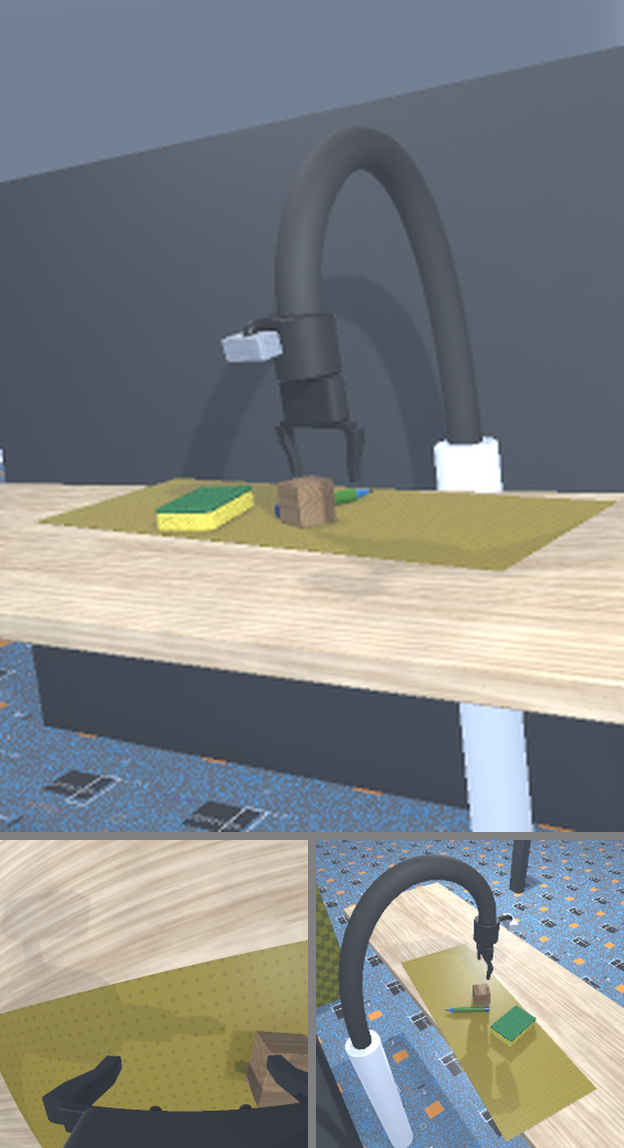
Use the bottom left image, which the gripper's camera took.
Pixel [237, 1076] is how far from the cube located at [292, 1052]? Roughly is fine. Answer in a sentence.
I get 0.07 meters.
How far away from the viewer does the cube located at [292, 1052] sit? Roughly is fine. Tell me briefly.
Around 0.15 meters.
If you measured straight from pixel [186, 1061] to pixel [53, 883] with a ruler, what would you get? Roughly is fine. Tell me briefly.
roughly 0.20 meters
